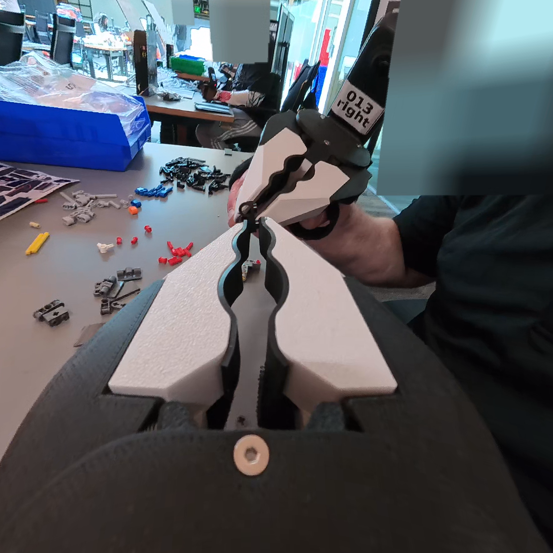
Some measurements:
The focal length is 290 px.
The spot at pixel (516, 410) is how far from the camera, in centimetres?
~25.1 centimetres
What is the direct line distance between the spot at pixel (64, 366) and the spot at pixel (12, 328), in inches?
~9.4 inches
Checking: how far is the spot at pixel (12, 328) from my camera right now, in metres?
~0.231 metres
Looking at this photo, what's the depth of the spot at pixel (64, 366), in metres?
~0.066 metres
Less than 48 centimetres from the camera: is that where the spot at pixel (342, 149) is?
yes
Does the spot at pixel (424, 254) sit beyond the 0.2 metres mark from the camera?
yes
